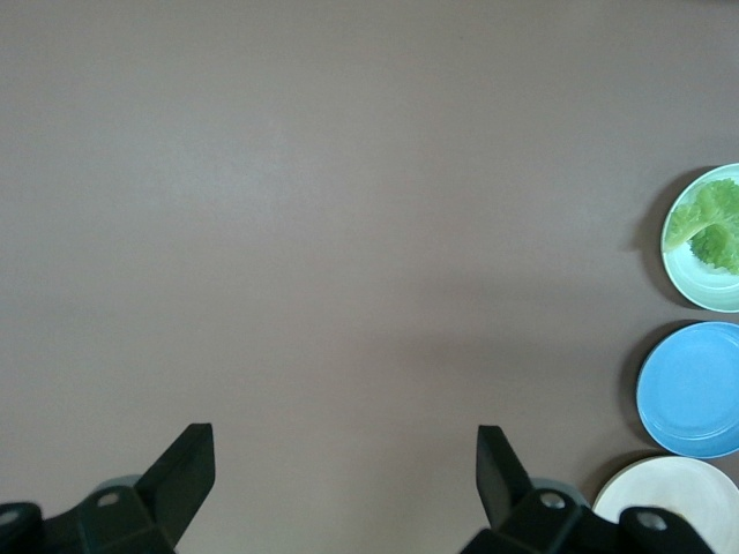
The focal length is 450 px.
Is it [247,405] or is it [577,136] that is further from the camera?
[247,405]

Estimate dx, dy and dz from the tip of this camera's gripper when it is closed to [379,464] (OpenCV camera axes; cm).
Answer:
(1.9, 20.7, 49.3)

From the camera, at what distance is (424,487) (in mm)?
662

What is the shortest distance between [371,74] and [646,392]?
584mm

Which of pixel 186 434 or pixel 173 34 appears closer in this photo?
pixel 186 434

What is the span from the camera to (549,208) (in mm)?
612

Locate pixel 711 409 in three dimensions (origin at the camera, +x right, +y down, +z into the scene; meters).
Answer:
(0.488, 0.183, 0.639)

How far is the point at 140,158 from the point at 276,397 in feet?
1.25

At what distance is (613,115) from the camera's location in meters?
0.60

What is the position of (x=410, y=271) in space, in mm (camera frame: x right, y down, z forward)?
(52, -14, 622)

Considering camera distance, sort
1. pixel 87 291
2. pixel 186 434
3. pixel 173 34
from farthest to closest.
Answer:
pixel 87 291 > pixel 173 34 > pixel 186 434

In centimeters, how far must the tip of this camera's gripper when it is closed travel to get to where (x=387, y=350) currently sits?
47.3

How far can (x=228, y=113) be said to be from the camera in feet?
1.96

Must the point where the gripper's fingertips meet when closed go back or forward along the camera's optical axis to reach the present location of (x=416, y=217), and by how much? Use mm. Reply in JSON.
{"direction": "forward", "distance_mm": 449}

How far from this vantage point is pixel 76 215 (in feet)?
2.01

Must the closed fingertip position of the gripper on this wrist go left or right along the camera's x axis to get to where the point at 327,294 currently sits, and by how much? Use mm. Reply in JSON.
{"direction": "left", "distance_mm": 54}

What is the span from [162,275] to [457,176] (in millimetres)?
431

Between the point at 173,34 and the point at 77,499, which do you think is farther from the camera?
the point at 77,499

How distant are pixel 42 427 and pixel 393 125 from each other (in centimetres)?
66.6

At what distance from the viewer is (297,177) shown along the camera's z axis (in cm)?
60.6

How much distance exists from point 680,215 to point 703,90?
173mm

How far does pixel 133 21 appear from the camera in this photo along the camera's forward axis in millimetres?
581

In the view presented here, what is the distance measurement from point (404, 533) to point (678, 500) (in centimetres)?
40.8

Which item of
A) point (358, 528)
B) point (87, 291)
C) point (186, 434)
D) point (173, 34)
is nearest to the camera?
point (186, 434)

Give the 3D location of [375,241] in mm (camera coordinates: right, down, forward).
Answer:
(4, -55, 617)

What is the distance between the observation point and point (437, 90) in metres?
0.59

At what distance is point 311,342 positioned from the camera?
63.4 centimetres
